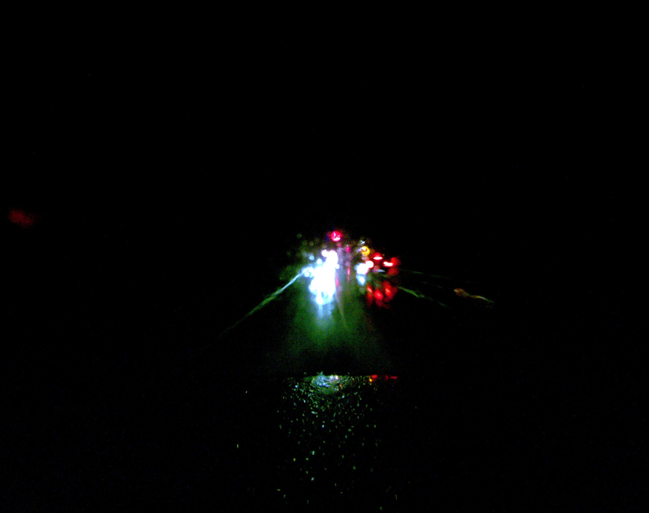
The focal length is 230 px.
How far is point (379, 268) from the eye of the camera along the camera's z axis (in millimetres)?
14437

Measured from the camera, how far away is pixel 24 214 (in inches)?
168

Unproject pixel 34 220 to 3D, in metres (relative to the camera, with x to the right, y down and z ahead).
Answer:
(-5.83, -0.77, 4.56)

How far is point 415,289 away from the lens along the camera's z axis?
1038cm

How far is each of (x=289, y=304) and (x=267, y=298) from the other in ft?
3.81

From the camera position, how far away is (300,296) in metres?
9.33

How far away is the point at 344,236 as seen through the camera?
228 ft

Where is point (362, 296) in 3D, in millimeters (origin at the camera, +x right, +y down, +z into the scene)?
(1437, 1463, 8841)

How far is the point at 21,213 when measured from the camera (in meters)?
4.52

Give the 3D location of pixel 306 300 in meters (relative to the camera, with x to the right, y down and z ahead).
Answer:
(-0.69, 1.52, 8.30)

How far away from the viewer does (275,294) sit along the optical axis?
9394 millimetres

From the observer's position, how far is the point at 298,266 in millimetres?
31352

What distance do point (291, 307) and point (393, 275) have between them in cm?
885

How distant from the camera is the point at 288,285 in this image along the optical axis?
1224 centimetres
